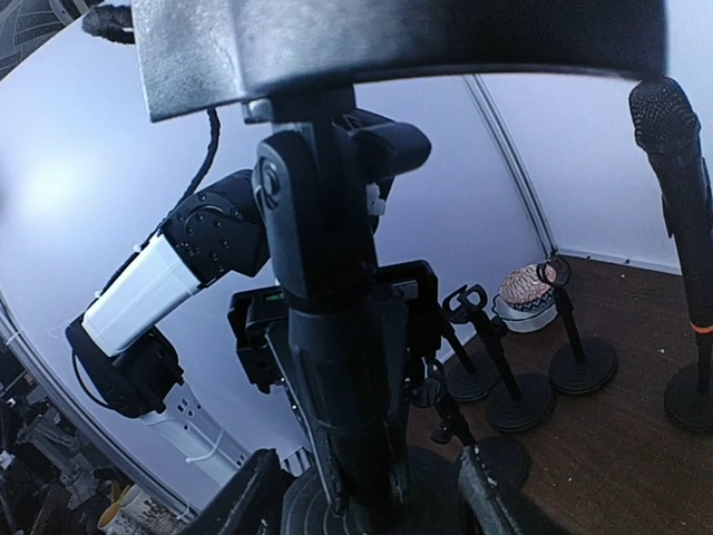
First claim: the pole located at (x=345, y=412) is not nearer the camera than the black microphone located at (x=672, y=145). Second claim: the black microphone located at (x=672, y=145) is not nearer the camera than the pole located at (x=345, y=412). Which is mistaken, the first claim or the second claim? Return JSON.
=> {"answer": "the first claim"}
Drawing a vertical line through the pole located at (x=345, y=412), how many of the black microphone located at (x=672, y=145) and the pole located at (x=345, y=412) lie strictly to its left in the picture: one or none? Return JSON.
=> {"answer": "none"}
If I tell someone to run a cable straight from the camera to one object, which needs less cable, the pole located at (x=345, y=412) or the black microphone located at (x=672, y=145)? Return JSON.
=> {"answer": "the pole"}
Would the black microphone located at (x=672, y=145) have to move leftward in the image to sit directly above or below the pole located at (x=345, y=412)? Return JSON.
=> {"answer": "yes"}
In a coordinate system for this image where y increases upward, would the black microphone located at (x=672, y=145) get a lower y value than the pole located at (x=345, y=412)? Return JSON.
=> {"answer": "no"}
